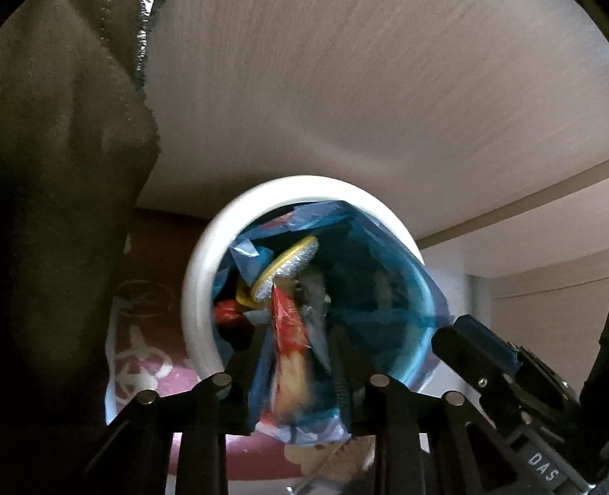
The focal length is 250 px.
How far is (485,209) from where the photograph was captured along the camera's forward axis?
25.1cm

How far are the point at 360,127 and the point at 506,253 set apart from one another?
38.3 cm

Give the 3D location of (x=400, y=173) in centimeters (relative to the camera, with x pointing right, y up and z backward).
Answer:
(9.1, 7.1, -22.5)

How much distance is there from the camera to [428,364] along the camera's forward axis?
0.187 metres

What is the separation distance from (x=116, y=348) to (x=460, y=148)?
54.9 centimetres

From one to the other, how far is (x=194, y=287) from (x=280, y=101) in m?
0.142

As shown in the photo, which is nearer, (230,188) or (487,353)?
(487,353)

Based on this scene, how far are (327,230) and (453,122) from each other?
0.546ft

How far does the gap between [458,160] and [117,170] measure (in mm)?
247

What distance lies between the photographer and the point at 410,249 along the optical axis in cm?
23.8

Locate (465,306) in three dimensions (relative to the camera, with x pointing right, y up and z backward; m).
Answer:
(0.483, -0.168, -0.641)

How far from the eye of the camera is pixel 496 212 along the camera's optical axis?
0.794 ft

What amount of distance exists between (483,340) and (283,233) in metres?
0.204

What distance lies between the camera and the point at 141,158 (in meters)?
0.120

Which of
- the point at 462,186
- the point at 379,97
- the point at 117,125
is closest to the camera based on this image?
the point at 117,125

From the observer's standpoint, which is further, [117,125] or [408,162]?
[408,162]

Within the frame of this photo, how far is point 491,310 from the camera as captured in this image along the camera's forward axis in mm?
584

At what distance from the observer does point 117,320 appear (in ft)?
1.132

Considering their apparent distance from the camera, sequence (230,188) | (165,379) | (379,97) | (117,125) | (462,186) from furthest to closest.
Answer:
1. (165,379)
2. (230,188)
3. (462,186)
4. (379,97)
5. (117,125)

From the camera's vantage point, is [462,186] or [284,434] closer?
[284,434]

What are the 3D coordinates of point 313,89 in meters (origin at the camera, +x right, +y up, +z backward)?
(0.006, 0.103, -0.144)

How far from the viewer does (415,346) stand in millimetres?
203

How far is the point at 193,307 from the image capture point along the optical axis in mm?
160
